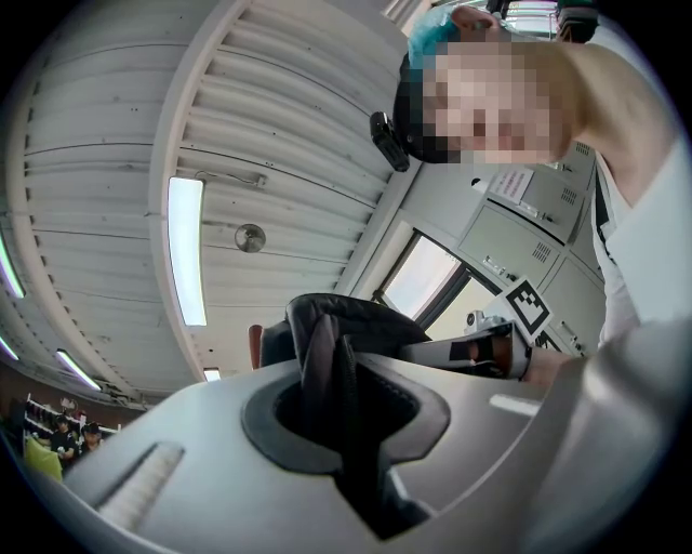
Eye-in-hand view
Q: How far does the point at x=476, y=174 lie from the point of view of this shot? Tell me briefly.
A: Its depth is about 100.3 centimetres.
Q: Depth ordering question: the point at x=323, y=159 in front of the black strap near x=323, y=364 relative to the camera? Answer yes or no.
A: No
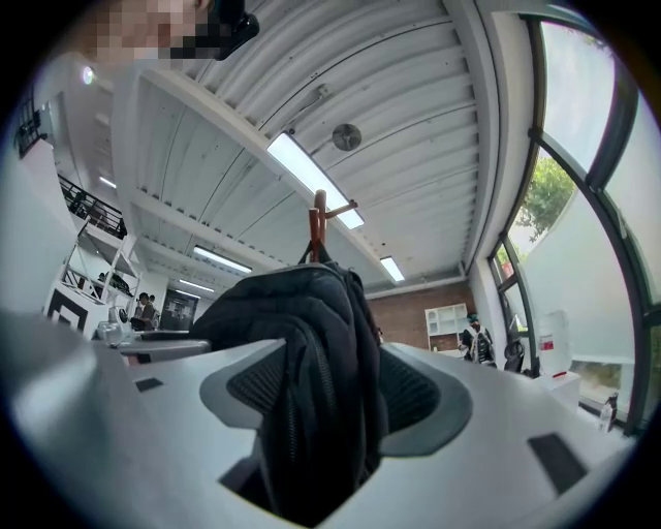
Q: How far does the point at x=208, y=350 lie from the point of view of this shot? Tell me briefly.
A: Its depth is about 13.1 centimetres.
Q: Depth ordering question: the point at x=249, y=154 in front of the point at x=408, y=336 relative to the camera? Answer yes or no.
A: Yes
